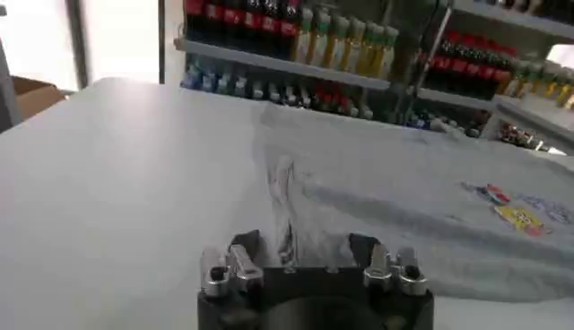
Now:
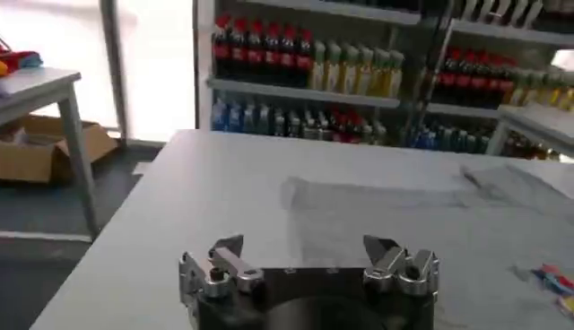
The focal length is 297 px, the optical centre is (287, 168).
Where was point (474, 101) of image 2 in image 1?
[468, 90]
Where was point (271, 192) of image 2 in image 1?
[213, 162]
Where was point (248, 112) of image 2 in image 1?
[223, 82]
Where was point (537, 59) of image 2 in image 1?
[533, 52]
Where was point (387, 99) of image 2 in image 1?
[376, 79]
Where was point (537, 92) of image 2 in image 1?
[532, 85]
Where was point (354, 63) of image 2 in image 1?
[344, 35]
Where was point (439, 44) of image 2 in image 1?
[437, 23]
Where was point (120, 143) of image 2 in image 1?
hidden
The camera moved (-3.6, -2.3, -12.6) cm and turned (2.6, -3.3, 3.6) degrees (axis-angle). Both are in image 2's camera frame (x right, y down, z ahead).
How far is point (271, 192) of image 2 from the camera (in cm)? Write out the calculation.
Same point in image 1: (213, 162)
Lens distortion: small
Without the rotation = (213, 162) rotated by (-2.6, 3.3, -3.6) degrees = (231, 180)
Disparity in x = 231 - 271 = -40 px
Pixels from centre = 231 - 287 = -56 px
Depth = (focal length × move right - pixels from centre × move ahead) / disparity = (297 × (-3.6) - (-56) × (-12.6)) / (-40) = (-1069.2 - 705.6) / (-40) = -1774.8 / (-40) = 44.4 cm
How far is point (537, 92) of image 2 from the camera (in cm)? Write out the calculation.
Same point in image 1: (532, 85)
Lens distortion: small
Without the rotation = (532, 85) rotated by (-2.6, 3.3, -3.6) degrees = (553, 79)
Disparity in x = 553 - 537 = 16 px
Pixels from centre = 553 - 287 = 266 px
Depth = (focal length × move right - pixels from centre × move ahead) / disparity = (297 × (-3.6) - 266 × (-12.6)) / 16 = (-1069.2 - (-3351.6)) / 16 = 2282.4 / 16 = 142.7 cm
